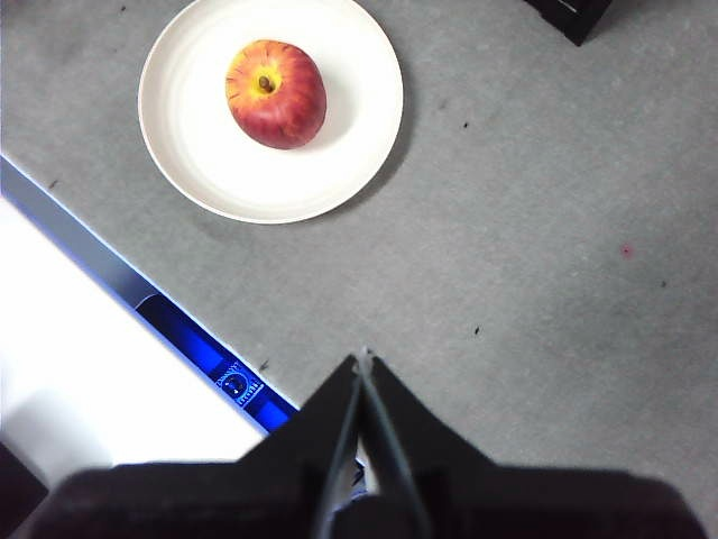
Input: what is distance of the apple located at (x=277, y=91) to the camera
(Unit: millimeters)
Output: 345 mm.
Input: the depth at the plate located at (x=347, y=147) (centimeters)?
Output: 39.9 cm.
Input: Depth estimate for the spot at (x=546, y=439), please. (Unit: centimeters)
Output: 37.1 cm.
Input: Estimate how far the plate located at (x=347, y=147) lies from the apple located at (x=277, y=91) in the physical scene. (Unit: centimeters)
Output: 7.5 cm.
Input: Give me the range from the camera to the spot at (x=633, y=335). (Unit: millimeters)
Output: 383 mm.
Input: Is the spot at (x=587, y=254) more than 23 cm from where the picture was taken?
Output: Yes.
